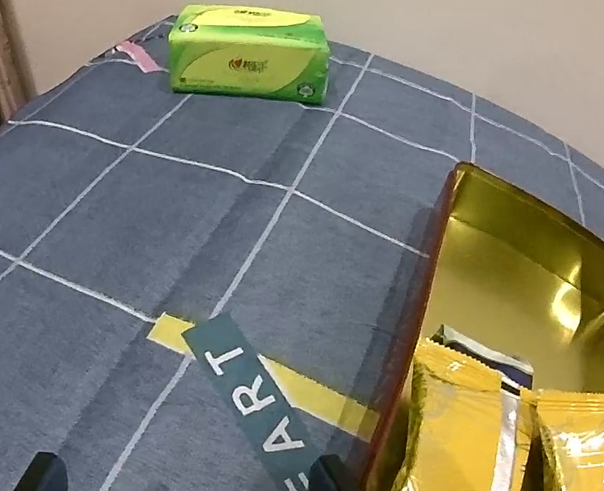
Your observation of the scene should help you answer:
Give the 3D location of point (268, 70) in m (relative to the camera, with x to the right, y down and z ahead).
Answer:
(-0.021, -0.149, 0.365)

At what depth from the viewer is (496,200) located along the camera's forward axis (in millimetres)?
295

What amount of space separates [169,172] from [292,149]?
0.093 meters

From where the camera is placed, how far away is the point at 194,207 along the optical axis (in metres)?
0.277

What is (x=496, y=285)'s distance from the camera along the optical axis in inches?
11.17

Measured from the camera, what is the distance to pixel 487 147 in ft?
1.340

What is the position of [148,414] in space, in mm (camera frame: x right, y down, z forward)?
(-67, 75, 182)

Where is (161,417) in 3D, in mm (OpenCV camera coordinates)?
(-61, 76, 182)

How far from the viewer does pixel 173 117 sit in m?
0.348

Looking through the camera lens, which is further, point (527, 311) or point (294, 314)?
point (527, 311)

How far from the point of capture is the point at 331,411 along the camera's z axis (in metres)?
0.204

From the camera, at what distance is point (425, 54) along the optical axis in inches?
19.23

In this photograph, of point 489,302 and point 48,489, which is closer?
point 48,489

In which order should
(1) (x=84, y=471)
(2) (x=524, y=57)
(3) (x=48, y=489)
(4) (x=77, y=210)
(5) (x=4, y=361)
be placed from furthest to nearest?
(2) (x=524, y=57) → (4) (x=77, y=210) → (5) (x=4, y=361) → (1) (x=84, y=471) → (3) (x=48, y=489)

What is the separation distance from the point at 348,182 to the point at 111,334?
0.192 meters

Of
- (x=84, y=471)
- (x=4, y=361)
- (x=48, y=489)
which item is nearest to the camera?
(x=48, y=489)

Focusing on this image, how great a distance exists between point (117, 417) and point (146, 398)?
0.053ft

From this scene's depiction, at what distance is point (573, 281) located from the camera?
30.2cm

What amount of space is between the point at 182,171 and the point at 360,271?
0.136 meters

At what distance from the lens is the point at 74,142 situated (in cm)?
31.2

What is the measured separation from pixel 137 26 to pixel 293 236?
1.633 ft

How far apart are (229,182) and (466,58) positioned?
352mm

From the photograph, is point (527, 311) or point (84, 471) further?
point (527, 311)
